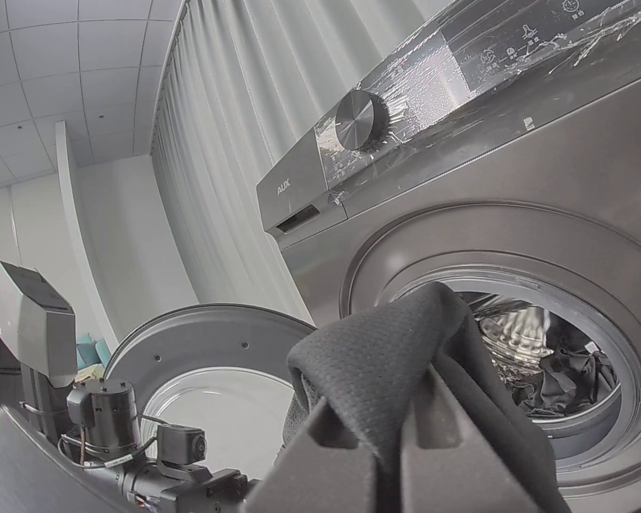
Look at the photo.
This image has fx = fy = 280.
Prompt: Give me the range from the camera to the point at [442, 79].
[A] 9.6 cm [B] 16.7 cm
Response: [B]

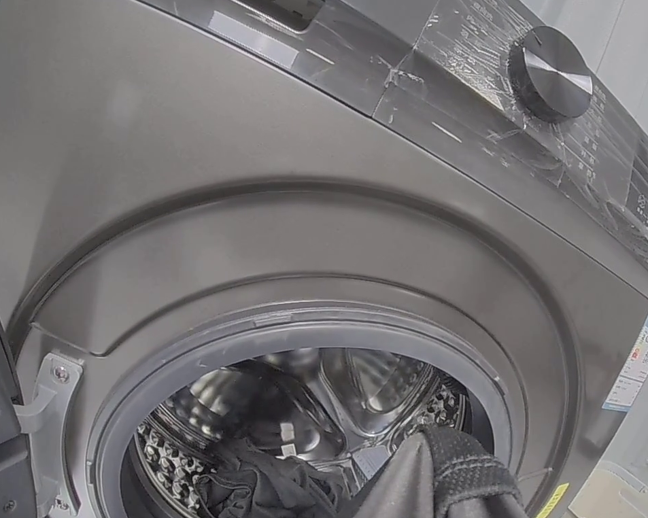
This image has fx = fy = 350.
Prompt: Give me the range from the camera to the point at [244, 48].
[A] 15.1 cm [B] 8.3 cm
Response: [A]

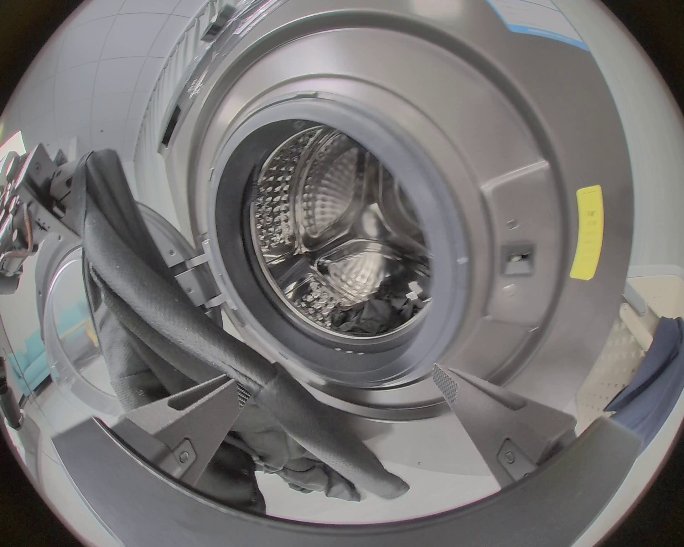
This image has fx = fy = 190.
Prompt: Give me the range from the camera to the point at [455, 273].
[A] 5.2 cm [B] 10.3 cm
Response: [B]

